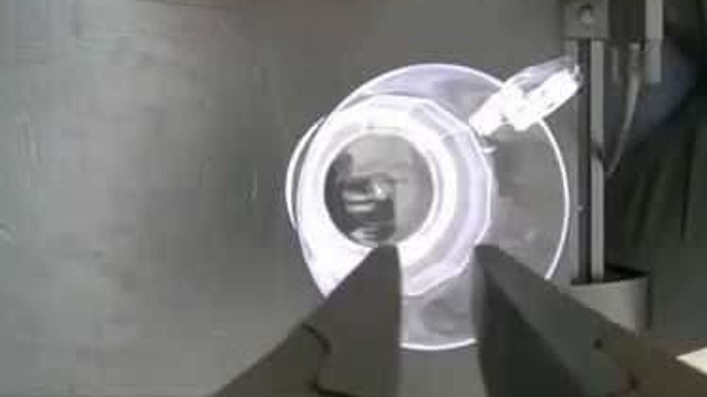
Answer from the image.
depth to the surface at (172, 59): 224mm
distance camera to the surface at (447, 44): 244mm
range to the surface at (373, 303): 81mm
